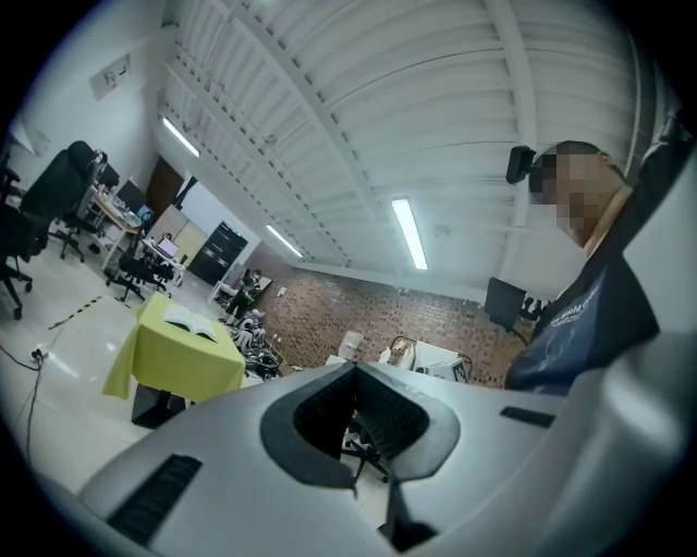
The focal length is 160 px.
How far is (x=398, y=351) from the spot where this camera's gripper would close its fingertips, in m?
2.271

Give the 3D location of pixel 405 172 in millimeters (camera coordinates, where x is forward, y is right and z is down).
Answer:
(1623, 597, -1237)

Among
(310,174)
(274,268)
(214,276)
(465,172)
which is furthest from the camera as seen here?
(214,276)

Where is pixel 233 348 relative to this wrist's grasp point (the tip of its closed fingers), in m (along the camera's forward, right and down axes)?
(0.805, -0.805, 0.399)

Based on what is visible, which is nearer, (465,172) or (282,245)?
(465,172)

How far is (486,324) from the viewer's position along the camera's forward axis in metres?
2.034

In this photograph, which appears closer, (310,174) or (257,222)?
(310,174)

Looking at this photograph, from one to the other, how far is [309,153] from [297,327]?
358.0 cm

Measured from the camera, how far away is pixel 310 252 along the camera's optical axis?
499.8cm

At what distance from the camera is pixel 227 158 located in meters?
2.503

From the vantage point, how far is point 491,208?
1427mm

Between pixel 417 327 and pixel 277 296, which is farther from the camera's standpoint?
pixel 277 296

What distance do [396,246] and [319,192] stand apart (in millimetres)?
1609

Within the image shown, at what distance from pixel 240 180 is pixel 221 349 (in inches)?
159.98

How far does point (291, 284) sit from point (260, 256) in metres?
4.262

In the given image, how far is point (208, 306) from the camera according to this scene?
12.579ft

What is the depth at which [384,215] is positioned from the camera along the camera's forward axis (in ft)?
7.765

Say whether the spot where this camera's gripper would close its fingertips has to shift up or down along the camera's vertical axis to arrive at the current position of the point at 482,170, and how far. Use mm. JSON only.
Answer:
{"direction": "up", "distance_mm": 1133}

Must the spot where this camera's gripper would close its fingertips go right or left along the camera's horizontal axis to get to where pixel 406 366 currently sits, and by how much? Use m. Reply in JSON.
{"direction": "right", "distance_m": 0.642}

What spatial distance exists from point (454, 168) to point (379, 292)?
2.468 meters

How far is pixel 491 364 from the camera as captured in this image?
1.722 metres

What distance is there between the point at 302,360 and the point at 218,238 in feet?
27.505

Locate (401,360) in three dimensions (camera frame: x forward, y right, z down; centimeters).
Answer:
(202.5, 64.4, 106.1)

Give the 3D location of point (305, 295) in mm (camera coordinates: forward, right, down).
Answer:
(4390, -1296, 389)

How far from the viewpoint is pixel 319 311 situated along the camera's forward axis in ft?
12.483

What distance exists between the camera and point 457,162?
4.083ft

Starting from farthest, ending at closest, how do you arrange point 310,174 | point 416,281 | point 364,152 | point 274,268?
1. point 274,268
2. point 416,281
3. point 310,174
4. point 364,152
